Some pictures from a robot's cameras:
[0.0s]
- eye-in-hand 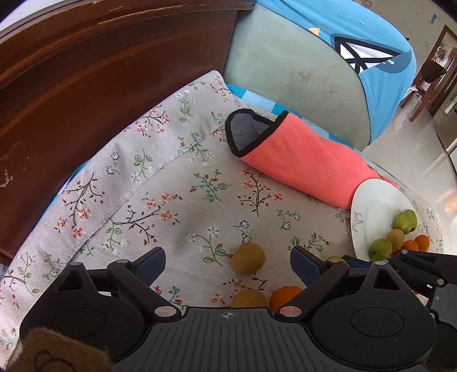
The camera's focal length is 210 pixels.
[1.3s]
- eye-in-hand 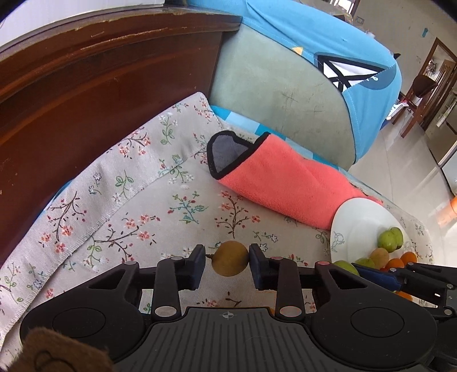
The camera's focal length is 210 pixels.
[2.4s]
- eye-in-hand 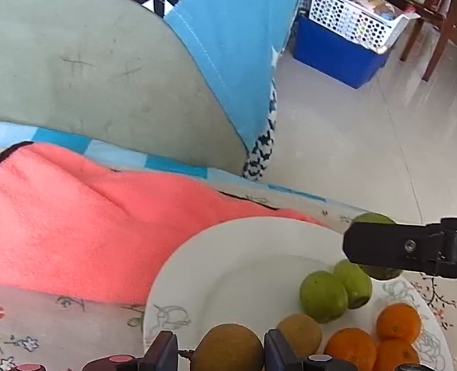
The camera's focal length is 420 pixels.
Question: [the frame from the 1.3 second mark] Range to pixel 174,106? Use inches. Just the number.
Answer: 11.1

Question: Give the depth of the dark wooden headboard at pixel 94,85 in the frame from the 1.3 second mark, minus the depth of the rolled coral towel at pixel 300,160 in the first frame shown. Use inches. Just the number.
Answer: -3.6

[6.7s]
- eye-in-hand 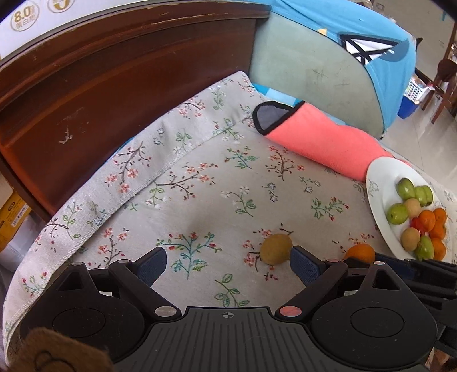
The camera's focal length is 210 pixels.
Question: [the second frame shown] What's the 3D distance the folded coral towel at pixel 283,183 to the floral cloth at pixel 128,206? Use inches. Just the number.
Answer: 7.1

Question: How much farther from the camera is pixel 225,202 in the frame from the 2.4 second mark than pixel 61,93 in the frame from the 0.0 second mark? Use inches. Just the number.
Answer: 8.0

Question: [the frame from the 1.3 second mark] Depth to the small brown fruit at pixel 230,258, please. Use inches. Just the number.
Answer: 5.5

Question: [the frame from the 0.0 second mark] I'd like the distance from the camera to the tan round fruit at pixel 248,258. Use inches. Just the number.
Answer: 6.7

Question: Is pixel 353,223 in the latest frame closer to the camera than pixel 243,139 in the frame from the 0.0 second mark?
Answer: yes

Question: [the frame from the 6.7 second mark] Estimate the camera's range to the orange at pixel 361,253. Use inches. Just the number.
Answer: 6.6

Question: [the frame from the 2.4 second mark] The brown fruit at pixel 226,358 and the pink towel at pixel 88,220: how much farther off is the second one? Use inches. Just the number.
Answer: 4.9

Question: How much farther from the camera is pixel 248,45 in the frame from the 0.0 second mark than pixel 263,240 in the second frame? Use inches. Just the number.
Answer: 3.5

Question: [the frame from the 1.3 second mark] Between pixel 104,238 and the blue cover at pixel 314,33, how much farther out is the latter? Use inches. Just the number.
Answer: 2.1

